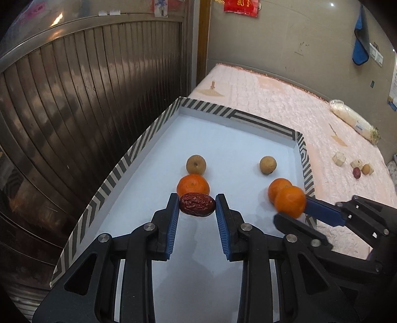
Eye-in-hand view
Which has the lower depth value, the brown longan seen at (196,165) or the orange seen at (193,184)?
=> orange
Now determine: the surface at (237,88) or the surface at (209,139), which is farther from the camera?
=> surface at (237,88)
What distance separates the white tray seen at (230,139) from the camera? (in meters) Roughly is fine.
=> 0.23
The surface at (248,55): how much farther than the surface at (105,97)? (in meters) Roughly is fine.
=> 0.34
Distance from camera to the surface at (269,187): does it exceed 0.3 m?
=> No.
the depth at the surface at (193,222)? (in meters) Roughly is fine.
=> 0.15
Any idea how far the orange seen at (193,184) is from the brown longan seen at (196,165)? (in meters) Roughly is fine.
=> 0.03
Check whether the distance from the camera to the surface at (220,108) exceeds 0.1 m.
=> Yes.
